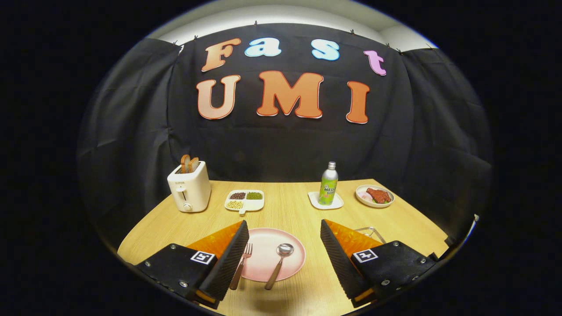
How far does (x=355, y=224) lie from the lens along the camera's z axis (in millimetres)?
408

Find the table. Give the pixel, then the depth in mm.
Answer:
[290, 210], 503 mm

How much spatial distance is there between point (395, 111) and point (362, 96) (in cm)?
29.0

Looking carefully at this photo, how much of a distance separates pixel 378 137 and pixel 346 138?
240 millimetres

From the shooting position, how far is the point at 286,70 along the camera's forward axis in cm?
62.6

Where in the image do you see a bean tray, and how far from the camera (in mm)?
(245, 200), 529 mm

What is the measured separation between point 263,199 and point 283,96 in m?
0.581

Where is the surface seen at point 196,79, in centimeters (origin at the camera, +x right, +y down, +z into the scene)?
(-55.0, -60.8, 61.5)

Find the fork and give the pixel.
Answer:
(239,271)

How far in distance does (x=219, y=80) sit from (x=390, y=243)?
3.116 feet

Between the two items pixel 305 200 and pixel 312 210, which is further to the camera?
pixel 305 200

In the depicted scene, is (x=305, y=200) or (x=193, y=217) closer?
(x=193, y=217)

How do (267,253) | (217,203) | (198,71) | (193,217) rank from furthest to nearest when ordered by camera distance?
(198,71)
(217,203)
(193,217)
(267,253)

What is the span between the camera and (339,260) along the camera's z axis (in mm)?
75

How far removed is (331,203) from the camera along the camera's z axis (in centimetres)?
52.8

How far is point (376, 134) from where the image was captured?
0.747 metres

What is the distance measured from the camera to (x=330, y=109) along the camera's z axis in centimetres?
70.2

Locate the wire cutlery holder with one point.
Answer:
(370, 231)

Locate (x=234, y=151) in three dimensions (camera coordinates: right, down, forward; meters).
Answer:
(-0.282, -0.083, 0.780)

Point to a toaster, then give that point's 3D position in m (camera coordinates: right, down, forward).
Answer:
(189, 187), at (-0.312, 0.090, 0.396)

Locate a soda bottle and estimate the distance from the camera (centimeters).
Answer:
(328, 183), 49.0 centimeters

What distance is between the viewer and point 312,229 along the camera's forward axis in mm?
400

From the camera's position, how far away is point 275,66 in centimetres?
61.5
